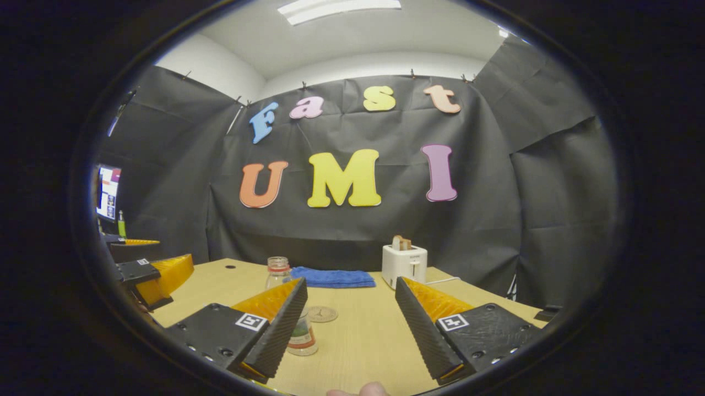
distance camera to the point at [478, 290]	39cm
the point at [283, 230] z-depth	83cm
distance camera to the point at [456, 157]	74cm
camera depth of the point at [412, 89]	95cm
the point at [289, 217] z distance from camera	85cm
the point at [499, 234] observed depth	61cm
